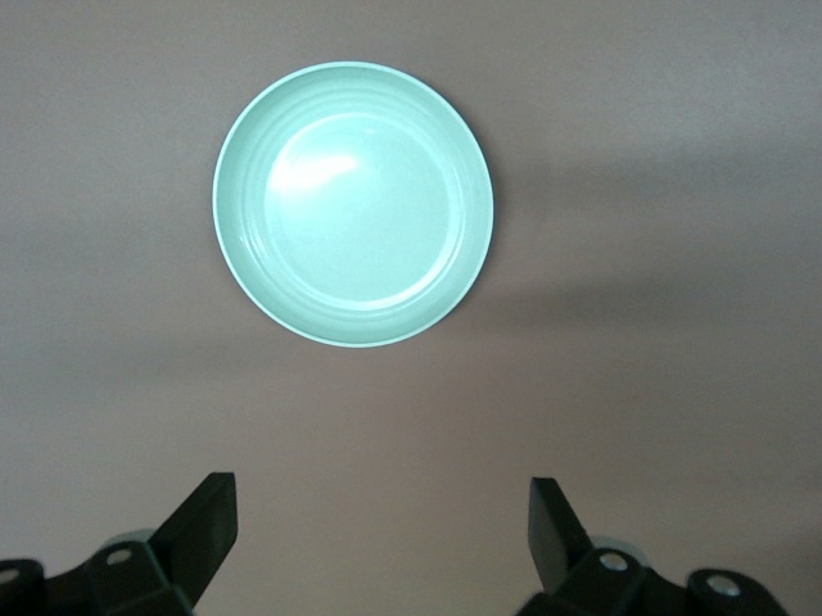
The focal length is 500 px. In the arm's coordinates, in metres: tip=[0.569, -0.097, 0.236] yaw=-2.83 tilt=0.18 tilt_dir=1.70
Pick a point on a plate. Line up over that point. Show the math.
Plate: at (355, 198)
Going straight down, the gripper lands at: (410, 319)
Offset right in the image: about -0.039 m
Offset up in the image: about 0.090 m
Image right, in the arm's axes = (cos(yaw), sin(yaw)) = (cos(-2.83), sin(-2.83)) = (-0.952, -0.307)
Image up, in the arm's axes = (-sin(yaw), cos(yaw)) = (0.307, -0.952)
Move = offset right * image right + offset up * image up = -0.039 * (-0.952, -0.307) + 0.090 * (0.307, -0.952) = (0.065, -0.074) m
Goal = tip + move = (0.569, -0.097) + (0.065, -0.074) = (0.634, -0.171) m
Distance to move = sqrt(0.065^2 + (-0.074)^2) = 0.098 m
Already lined up (within 0.02 m)? 0.098 >= 0.02, so no
